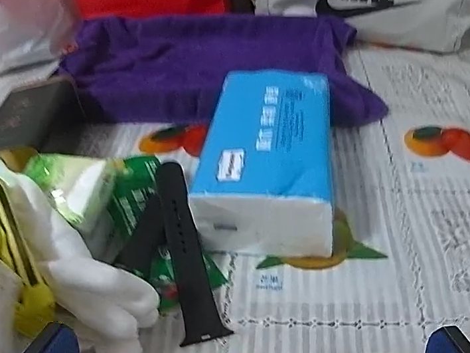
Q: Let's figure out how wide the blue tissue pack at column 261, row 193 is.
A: roughly 8.5 centimeters
